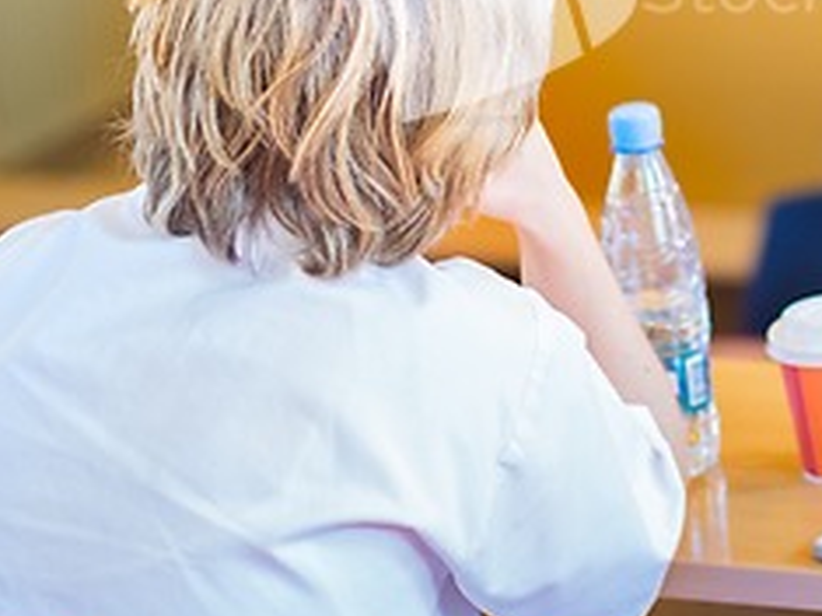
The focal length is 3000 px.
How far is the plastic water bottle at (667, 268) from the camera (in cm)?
228.9
